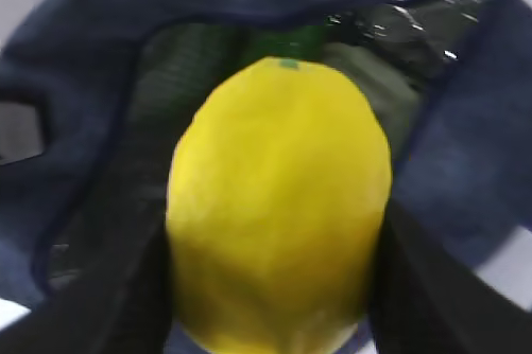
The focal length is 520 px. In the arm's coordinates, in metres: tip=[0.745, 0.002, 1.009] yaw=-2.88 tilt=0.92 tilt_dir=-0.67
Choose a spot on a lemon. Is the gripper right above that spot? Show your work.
Lemon: pixel (279, 209)
Where the gripper would land: (510, 250)
Offset right in the image ≈ 0.019 m, after correcting for the viewing angle (in raw pixels, the point is left of the landing spot)
Offset up in the image ≈ 0.002 m
Image right, in the arm's axes = (cos(yaw), sin(yaw)) = (cos(-2.88), sin(-2.88)) = (-0.966, -0.259)
Image up, in the arm's axes = (-sin(yaw), cos(yaw)) = (0.259, -0.966)
Move = offset right * image right + offset up * image up = 0.019 * (-0.966, -0.259) + 0.002 * (0.259, -0.966) = (-0.018, -0.007) m
Target = tip + move = (0.745, 0.002) + (-0.018, -0.007) = (0.727, -0.005) m
Length of the move = sqrt((-0.018)^2 + (-0.007)^2) = 0.019 m
Lined up (within 0.02 m)? 0.019 < 0.02, so yes
